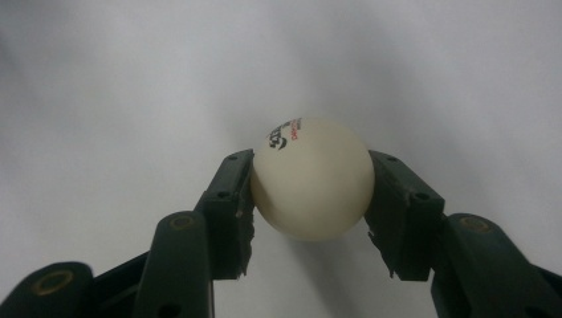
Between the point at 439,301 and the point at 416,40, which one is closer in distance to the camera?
the point at 439,301

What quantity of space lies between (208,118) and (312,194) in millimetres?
94

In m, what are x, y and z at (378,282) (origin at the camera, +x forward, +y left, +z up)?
(0.141, -0.048, -0.061)

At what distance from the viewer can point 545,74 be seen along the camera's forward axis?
0.144 meters

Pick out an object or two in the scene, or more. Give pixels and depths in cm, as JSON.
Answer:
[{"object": "white ping-pong ball", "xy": [312, 175], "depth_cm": 6.4}]

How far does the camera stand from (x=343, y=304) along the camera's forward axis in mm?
141

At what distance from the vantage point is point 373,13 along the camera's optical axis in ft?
0.473

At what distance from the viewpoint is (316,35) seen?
0.144 m

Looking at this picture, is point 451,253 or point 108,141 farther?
point 108,141

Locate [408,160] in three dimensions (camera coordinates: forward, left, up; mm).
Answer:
(143, -64, -1)

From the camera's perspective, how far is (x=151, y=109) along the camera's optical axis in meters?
0.143

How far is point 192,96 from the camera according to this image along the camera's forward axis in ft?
0.469

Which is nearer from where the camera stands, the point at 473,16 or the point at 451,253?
the point at 451,253

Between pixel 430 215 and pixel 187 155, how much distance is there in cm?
11.2

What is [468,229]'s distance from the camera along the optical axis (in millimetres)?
64

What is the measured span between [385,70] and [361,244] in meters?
0.087

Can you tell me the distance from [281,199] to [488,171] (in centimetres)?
12.8

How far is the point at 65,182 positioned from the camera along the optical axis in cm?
14.2
